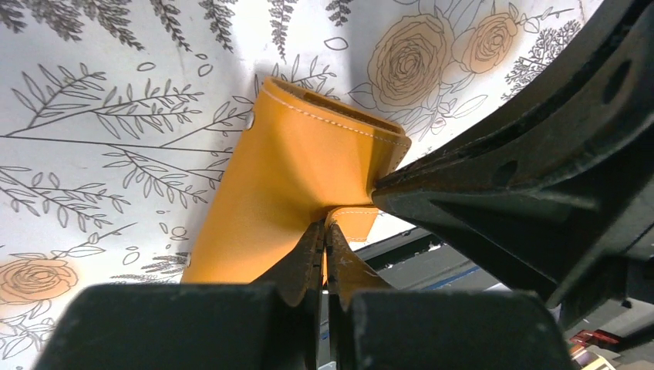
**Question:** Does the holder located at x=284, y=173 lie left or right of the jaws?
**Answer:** Left.

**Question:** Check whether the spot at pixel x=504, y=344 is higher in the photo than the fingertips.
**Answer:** No.

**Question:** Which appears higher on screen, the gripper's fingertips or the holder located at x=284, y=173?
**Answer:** The holder located at x=284, y=173.

